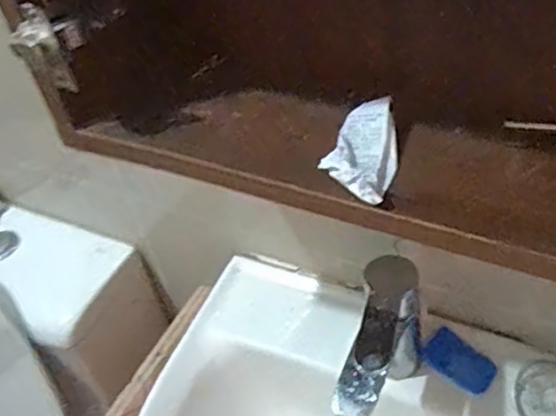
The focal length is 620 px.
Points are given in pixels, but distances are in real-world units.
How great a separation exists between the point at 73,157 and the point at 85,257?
0.234m

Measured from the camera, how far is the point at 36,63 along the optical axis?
1.402 ft

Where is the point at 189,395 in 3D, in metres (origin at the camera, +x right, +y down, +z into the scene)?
(-0.091, 0.201, 0.717)

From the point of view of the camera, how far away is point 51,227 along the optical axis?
933 mm

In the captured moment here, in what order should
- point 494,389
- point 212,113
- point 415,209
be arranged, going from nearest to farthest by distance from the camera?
point 415,209 → point 212,113 → point 494,389

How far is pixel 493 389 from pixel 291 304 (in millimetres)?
239

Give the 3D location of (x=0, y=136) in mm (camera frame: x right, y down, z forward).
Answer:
(-410, -112, 996)

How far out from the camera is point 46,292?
2.797 ft

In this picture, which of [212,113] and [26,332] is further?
[26,332]

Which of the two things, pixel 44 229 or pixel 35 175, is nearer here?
pixel 44 229

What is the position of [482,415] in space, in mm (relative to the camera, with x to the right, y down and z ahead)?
(203, 203, 609)

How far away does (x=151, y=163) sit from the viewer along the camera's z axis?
45.9 cm

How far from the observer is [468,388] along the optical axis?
2.043ft

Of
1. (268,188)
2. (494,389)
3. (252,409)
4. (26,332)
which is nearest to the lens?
(268,188)

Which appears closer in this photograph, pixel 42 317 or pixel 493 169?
pixel 493 169

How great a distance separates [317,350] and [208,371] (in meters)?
0.121

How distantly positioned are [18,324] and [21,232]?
0.523ft

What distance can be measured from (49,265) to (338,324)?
0.404 m

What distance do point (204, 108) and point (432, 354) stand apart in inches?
14.07

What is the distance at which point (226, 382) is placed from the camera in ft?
2.377

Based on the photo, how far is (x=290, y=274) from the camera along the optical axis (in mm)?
742

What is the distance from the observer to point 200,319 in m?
0.727

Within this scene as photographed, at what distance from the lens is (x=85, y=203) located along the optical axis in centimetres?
109.9
